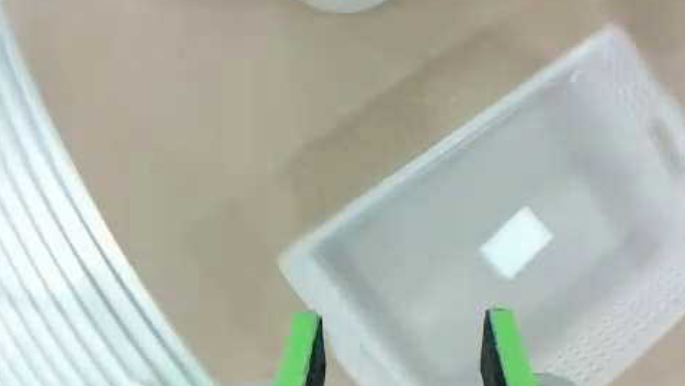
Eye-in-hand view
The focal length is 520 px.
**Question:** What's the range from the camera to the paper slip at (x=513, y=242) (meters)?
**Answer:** 0.409

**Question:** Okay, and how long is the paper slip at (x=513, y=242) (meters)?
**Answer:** 0.053

